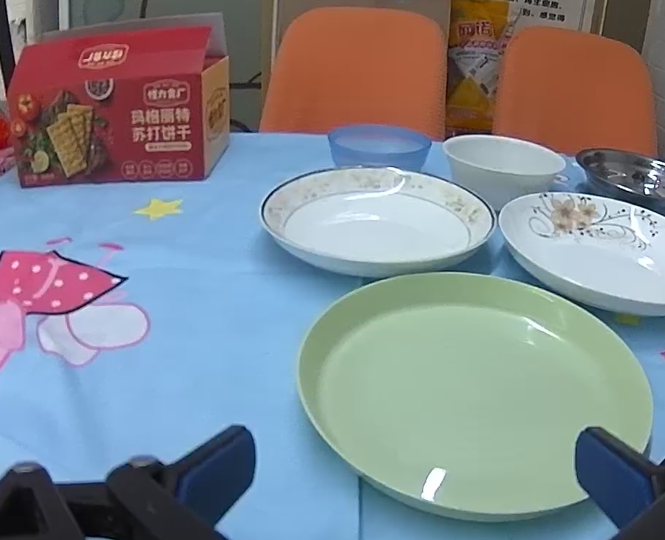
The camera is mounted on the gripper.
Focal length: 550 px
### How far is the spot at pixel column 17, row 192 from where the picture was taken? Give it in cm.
About 51.8 cm.

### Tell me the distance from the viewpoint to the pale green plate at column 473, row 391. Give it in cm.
I'd estimate 26.7 cm.

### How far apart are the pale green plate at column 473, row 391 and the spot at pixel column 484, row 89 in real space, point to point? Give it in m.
Just about 1.220 m.

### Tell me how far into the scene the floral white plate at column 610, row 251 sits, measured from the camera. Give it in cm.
That's 40.5 cm.

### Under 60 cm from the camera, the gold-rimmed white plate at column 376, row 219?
Yes.

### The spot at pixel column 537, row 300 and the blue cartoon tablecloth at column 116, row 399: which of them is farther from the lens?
The spot at pixel column 537, row 300 is farther.

